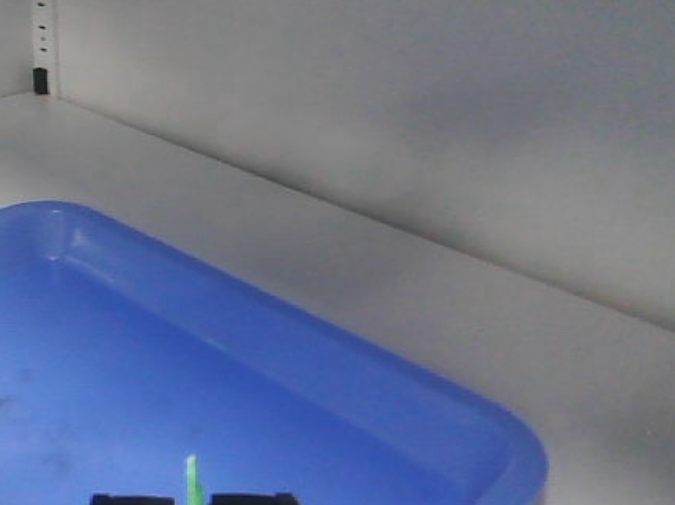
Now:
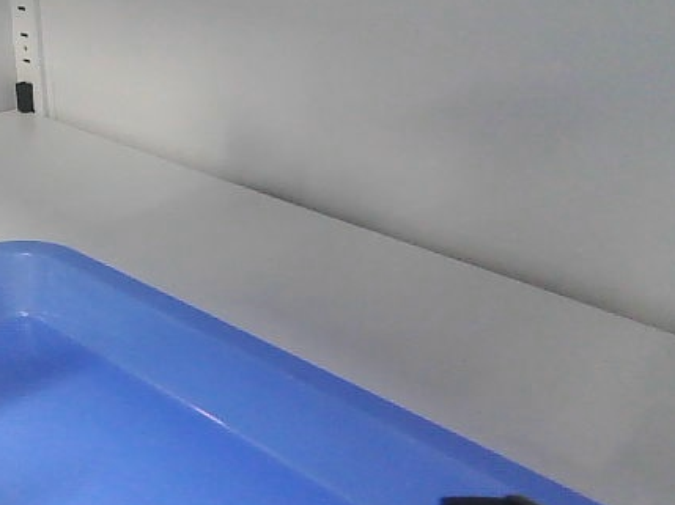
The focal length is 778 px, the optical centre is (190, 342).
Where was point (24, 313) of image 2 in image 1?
[52, 258]
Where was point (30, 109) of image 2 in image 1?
[45, 91]
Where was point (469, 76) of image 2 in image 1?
[408, 81]
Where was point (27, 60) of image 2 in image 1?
[44, 49]
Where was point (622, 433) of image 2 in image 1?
[498, 353]
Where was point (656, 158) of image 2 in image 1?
[543, 150]
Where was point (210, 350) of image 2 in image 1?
[197, 284]
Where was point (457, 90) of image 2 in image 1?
[398, 92]
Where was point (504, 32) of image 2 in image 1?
[433, 48]
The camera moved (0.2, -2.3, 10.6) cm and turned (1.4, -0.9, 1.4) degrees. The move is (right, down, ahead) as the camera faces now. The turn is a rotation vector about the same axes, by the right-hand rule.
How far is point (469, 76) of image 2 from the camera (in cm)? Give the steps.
Same point in image 1: (408, 81)
Lens distortion: small
Corrected for the turn = (408, 81) rotated by (-1.4, 0.9, -1.4) degrees = (413, 96)
Parallax in x = 413 - 469 = -56 px
Pixels from centre = 413 - 190 = 223 px
Depth = (focal length * move right - pixels from centre * move ahead) / parallax = (778 * 0.2 - 223 * 10.6) / (-56) = (155.6 - 2363.8) / (-56) = -2208.2 / (-56) = 39.4 cm
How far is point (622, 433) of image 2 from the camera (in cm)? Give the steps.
Same point in image 1: (498, 353)
Lens distortion: small
Corrected for the turn = (498, 353) rotated by (-1.4, 0.9, -1.4) degrees = (513, 364)
Parallax in x = 513 - 622 = -109 px
Pixels from centre = 513 - 190 = 323 px
Depth = (focal length * move right - pixels from centre * move ahead) / parallax = (778 * 0.2 - 323 * 10.6) / (-109) = (155.6 - 3423.8) / (-109) = -3268.2 / (-109) = 30.0 cm
